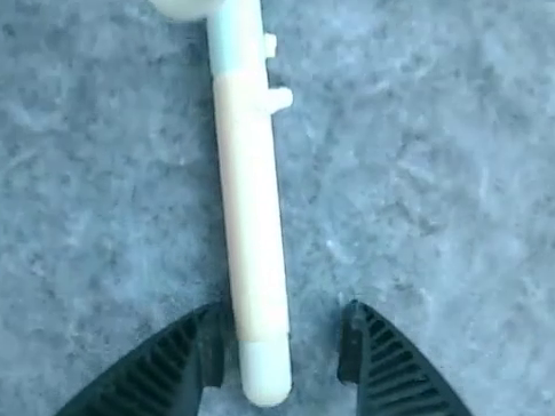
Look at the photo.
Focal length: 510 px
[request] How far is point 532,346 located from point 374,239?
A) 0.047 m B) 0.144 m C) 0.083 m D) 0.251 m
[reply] A)
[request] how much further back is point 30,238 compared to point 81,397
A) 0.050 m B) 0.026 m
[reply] B)
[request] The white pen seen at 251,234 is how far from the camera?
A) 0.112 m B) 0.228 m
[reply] A)
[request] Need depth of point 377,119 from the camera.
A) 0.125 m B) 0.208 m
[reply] A)
